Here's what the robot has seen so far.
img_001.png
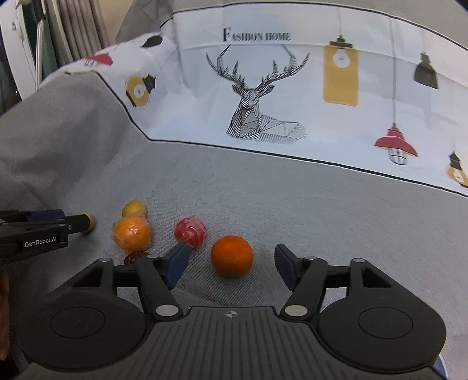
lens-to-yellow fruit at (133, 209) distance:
224 millimetres.
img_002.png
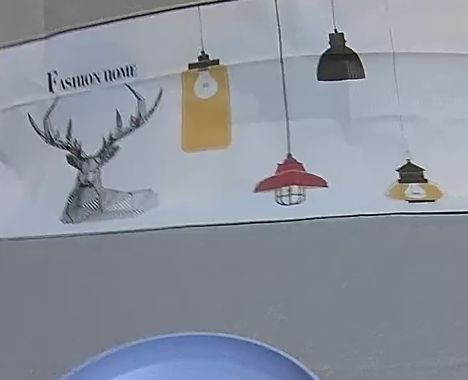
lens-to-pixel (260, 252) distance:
468 millimetres.
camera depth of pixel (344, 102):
588 millimetres.
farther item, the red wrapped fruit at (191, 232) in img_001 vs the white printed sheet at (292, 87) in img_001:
The white printed sheet.
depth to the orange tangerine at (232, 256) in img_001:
177 millimetres.
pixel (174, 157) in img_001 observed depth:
318 millimetres.
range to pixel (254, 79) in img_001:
356 millimetres.
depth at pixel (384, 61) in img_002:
584 millimetres.
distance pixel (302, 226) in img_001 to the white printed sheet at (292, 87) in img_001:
246 millimetres.
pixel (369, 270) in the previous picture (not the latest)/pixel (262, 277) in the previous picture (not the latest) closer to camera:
Pixel (369, 270) in the previous picture (not the latest).
